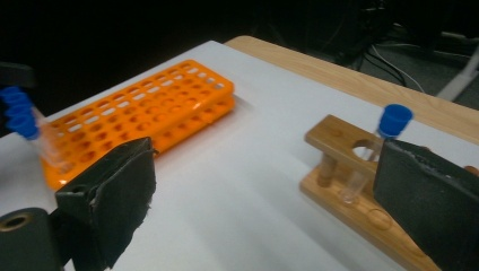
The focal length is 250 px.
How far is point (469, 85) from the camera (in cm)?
129.3
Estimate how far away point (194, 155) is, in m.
0.318
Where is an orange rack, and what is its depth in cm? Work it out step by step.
Pixel: (165, 107)
Opposite edges: (43, 165), (228, 80)
Size in the image = sqrt((228 - 43)**2 + (165 - 80)**2) = 204 px
Physical size ~ 24.2 cm
Depth = focal length * physical size / size in the image = 250 * 24.2 / 204 = 29.7 cm
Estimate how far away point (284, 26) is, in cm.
147.9
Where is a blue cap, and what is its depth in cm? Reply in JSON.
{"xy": [397, 117], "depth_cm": 14.9}
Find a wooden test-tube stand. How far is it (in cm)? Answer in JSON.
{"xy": [334, 137], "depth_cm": 19.6}
